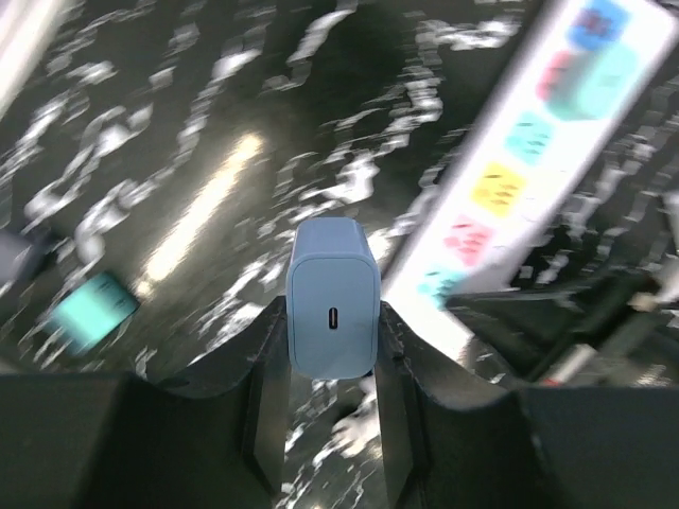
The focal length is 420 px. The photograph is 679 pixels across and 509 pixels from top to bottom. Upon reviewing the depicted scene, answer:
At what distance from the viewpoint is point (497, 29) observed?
1.000 feet

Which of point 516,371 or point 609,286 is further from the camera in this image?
point 516,371

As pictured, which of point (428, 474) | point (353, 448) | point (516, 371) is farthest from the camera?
point (353, 448)

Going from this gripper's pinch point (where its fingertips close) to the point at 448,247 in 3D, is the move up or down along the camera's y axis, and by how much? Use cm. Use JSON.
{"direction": "up", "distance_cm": 2.7}

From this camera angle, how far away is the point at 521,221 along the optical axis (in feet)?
1.016

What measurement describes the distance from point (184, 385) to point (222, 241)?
0.274 m

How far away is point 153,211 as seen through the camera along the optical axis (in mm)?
326

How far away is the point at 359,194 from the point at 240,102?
114 mm

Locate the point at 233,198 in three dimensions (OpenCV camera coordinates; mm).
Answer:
(-85, -47, 327)

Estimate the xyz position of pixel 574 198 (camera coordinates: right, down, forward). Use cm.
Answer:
(19.3, -4.9, 33.9)

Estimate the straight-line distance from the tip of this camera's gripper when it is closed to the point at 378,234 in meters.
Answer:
0.195

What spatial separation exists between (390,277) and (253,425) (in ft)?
0.821

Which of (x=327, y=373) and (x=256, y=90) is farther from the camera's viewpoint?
(x=256, y=90)

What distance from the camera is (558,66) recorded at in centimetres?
28.5

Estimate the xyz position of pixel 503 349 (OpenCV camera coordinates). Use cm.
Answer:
(11.3, 6.3, 28.7)

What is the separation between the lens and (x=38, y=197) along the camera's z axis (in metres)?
0.320

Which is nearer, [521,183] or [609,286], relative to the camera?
[609,286]

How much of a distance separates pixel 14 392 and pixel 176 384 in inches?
1.52

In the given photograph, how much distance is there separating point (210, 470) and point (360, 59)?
1.001 ft

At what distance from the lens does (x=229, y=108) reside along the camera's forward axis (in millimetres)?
310

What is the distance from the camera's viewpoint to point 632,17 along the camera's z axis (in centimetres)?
27.9

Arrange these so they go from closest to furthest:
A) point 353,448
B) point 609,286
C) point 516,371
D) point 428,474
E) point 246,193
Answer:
point 428,474
point 609,286
point 516,371
point 246,193
point 353,448

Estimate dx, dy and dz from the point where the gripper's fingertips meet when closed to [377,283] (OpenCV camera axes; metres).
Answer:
(0.013, -0.012, -0.027)

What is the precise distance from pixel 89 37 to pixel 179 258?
0.172m

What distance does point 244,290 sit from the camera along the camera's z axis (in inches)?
13.58

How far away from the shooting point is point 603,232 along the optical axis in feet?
1.137

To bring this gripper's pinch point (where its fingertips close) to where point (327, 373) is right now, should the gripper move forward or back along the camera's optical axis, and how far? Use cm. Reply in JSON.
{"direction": "back", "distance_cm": 2.0}
